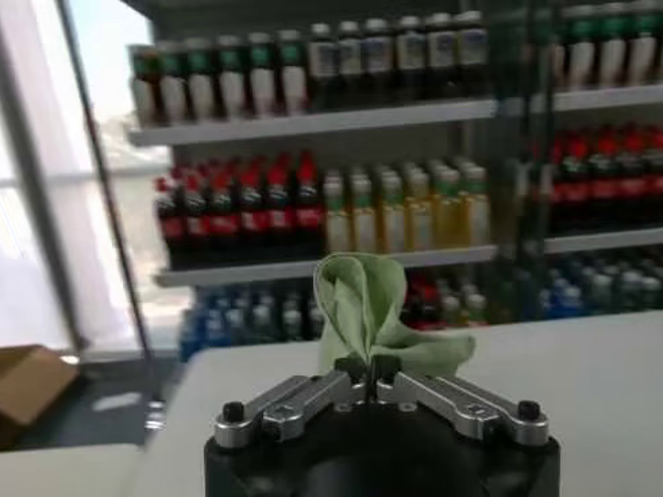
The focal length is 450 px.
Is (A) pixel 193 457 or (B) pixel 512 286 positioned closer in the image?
(A) pixel 193 457

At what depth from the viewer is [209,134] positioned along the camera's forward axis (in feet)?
3.542

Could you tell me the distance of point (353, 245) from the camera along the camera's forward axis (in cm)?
115.7

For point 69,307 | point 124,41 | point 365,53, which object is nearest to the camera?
point 365,53

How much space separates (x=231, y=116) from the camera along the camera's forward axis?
1.097m

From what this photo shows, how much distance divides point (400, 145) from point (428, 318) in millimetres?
539

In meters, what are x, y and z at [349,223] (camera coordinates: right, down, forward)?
(0.045, -0.063, 1.144)

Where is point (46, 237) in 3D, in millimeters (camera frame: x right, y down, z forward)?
(-1135, -45, 1782)

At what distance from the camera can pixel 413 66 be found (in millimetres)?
1075

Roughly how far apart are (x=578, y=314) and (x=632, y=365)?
0.733 meters

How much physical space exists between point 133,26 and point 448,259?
132.6 centimetres

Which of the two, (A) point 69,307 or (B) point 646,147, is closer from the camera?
(B) point 646,147

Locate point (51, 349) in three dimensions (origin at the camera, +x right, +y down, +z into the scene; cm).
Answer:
(-122.0, 43.9, 194.3)

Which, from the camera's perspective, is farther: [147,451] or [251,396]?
[251,396]

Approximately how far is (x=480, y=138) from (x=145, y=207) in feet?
4.033

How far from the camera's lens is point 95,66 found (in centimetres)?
161.8

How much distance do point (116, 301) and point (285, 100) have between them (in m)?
1.284

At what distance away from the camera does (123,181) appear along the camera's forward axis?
170.4cm

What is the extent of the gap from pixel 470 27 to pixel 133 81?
2.688 ft

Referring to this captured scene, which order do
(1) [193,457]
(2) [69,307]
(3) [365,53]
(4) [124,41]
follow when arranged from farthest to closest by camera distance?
(2) [69,307] → (4) [124,41] → (3) [365,53] → (1) [193,457]

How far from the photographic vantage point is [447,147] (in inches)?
54.63

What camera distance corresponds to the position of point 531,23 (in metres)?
0.916

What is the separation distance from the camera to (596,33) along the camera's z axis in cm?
106.2
